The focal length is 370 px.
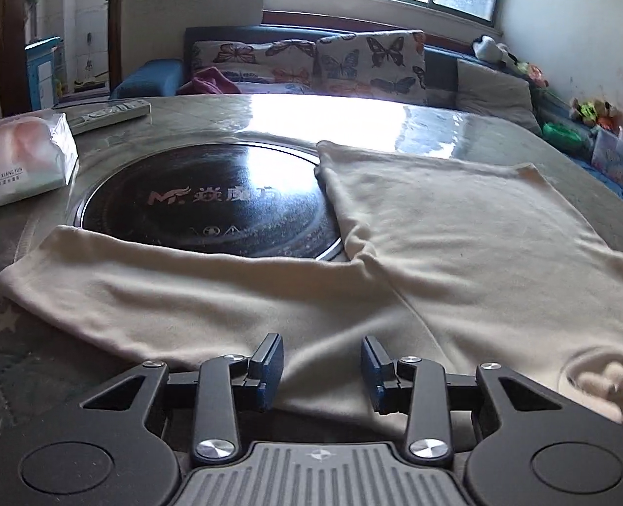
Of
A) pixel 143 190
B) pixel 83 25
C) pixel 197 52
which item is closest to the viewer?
pixel 143 190

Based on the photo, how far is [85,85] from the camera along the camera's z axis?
3221 mm

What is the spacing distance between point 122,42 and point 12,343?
2051 millimetres

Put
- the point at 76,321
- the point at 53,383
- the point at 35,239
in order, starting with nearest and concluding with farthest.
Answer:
the point at 53,383 < the point at 76,321 < the point at 35,239

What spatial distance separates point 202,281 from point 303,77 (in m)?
1.746

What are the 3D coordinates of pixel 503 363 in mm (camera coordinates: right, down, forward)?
(100, 58, 167)

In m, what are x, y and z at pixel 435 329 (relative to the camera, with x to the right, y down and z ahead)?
(0.065, 0.040, 0.182)

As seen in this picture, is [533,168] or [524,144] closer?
[533,168]

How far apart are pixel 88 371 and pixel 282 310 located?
0.111 m

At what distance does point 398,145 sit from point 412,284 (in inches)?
11.35

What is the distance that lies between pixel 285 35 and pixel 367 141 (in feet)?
5.317

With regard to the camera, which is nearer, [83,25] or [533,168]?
[533,168]

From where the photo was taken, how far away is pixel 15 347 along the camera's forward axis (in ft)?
0.513

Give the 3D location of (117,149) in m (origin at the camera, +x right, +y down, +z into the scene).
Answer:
(-0.225, -0.119, 0.370)

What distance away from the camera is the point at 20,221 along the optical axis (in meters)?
0.248

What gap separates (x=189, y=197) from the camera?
0.301m

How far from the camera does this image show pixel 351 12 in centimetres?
227.9

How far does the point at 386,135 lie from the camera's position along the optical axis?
0.473 metres

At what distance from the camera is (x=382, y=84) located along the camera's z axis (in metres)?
1.790

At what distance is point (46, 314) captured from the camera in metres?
0.170

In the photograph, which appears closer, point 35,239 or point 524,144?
point 35,239

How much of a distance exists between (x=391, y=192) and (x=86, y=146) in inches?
14.02

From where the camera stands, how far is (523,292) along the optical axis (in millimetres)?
222
